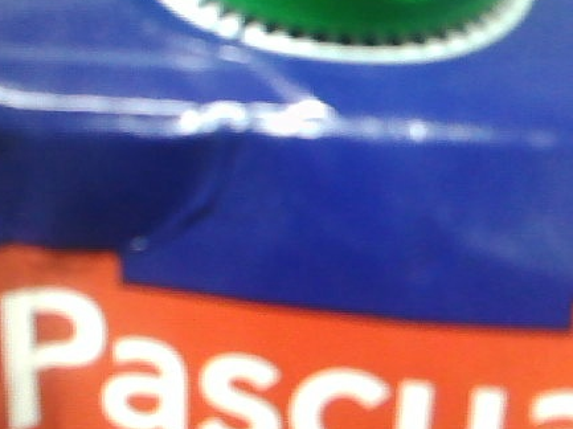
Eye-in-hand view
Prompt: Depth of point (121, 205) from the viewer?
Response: Approx. 50 millimeters.

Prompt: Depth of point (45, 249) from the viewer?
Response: Approx. 53 millimeters.

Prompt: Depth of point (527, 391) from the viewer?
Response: Approx. 57 millimeters.

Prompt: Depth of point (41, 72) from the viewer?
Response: Approx. 48 millimeters.

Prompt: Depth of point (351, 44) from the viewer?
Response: Approx. 54 millimeters.

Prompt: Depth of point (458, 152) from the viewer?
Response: Approx. 47 millimeters.

